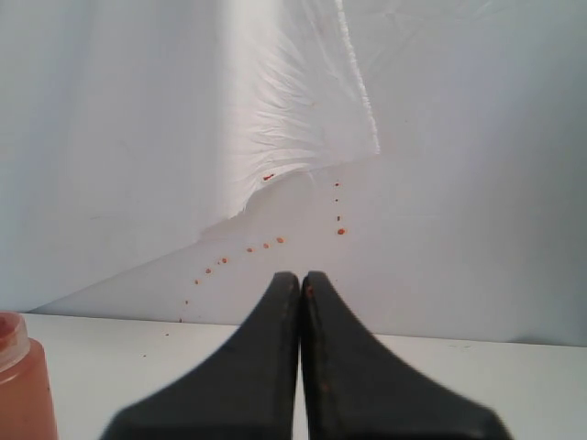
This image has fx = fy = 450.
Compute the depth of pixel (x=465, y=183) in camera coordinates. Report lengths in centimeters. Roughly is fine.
Depth: 55 cm.

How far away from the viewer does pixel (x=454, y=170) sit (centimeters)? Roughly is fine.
That's 54 cm.

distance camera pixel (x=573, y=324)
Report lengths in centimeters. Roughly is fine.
Somewhere near 57 cm.

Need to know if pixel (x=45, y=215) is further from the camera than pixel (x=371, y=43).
yes

